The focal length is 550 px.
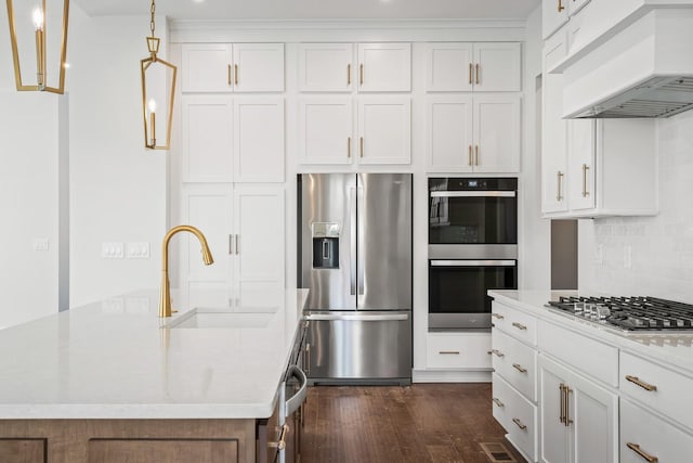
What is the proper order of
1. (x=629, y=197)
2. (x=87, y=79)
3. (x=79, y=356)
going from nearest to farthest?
(x=79, y=356) → (x=629, y=197) → (x=87, y=79)

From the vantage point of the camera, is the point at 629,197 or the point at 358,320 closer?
the point at 629,197

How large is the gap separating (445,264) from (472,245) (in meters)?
0.26

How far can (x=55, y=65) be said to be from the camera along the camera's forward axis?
484cm

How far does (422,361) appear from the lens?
447 cm

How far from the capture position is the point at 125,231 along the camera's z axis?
4.38m

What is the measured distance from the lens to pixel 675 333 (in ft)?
5.99

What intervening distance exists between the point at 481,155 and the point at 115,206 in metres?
2.94

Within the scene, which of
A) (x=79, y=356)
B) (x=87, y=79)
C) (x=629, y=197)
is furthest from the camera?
(x=87, y=79)

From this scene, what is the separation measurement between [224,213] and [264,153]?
22.8 inches

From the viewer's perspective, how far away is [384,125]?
4.45 m

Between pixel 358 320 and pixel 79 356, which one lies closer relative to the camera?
pixel 79 356

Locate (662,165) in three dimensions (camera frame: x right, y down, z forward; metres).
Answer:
(1.47, -0.31, 2.57)

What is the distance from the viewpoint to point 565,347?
89.4 inches

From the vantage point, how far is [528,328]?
2678 mm

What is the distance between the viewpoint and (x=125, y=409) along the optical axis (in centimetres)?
106

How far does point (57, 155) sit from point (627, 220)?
466 cm

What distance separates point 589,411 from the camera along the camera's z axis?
6.79ft

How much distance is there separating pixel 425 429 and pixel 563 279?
1.90 metres

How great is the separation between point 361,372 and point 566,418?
229 cm

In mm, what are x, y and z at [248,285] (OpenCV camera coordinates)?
(-788, 435, 4434)

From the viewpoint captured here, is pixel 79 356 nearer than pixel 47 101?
Yes

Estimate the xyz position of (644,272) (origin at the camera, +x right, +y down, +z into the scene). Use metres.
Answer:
(1.45, 0.20, 2.68)
